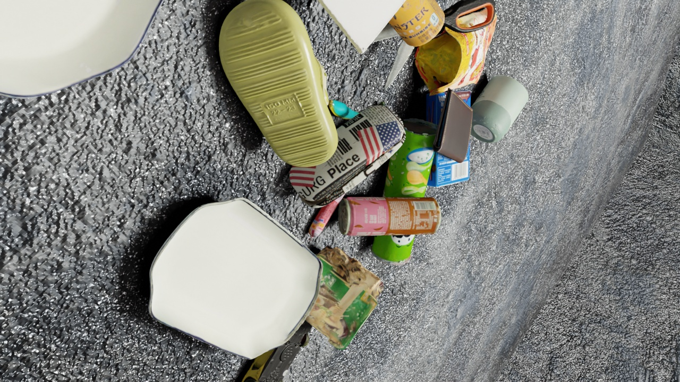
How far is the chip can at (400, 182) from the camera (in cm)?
79.7
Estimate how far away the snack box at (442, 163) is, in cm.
82.8
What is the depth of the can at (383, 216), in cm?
73.1
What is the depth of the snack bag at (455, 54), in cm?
78.2
